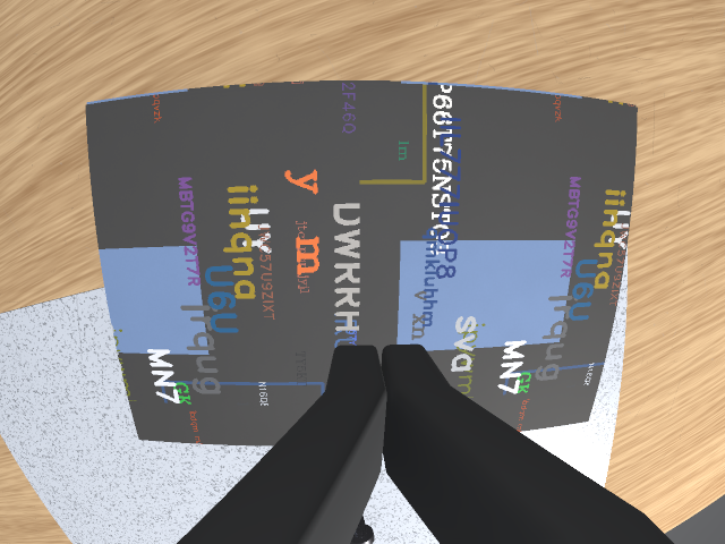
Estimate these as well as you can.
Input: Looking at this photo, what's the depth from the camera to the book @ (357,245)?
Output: 17 centimeters, roughly.
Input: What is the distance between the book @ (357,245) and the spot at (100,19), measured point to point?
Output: That's roughly 15 centimeters.
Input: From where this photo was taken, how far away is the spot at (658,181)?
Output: Approximately 19 centimeters.
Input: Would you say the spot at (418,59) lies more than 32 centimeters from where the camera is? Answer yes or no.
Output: no
